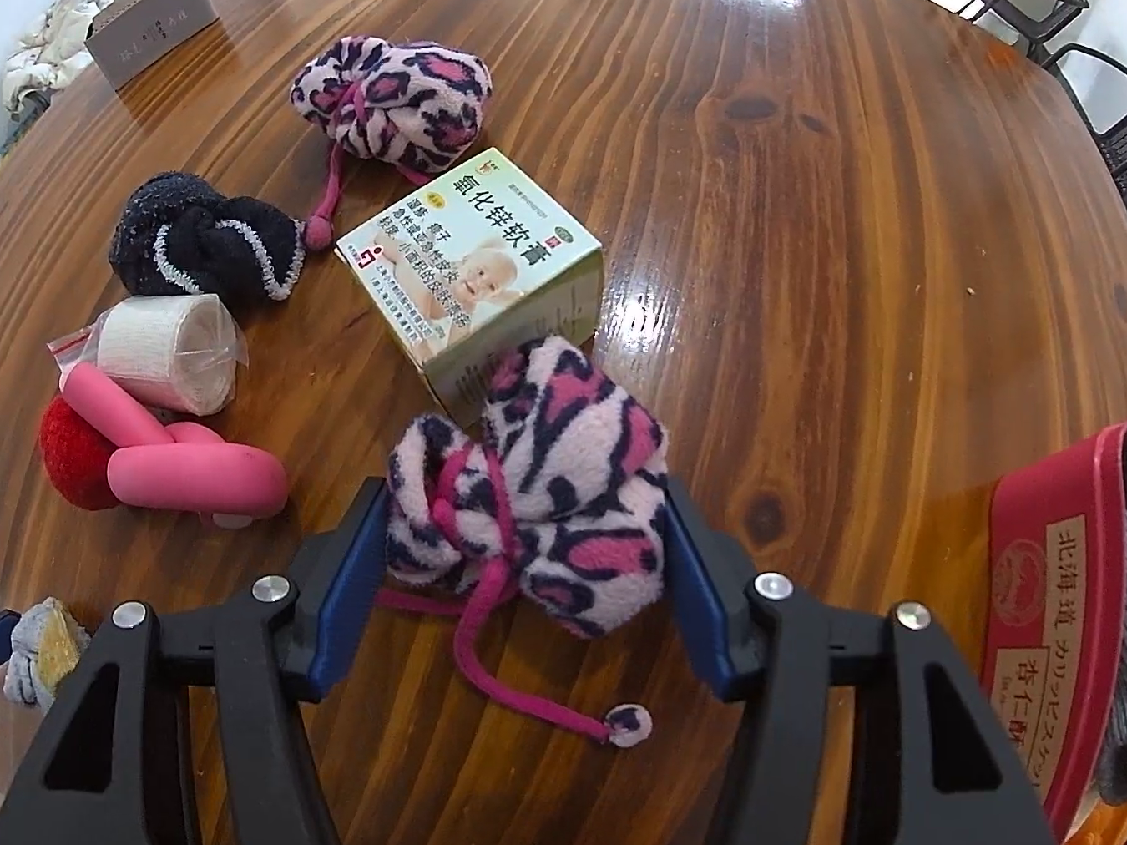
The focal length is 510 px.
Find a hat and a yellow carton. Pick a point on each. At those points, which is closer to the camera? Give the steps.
Hat: at (179, 239), depth ≈ 14.0 cm
Yellow carton: at (477, 265), depth ≈ 11.3 cm
Compare the depths: 11.3 < 14.0
Closer: yellow carton
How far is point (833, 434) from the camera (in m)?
0.132
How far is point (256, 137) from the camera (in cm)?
21.2
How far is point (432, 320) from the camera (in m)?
0.108
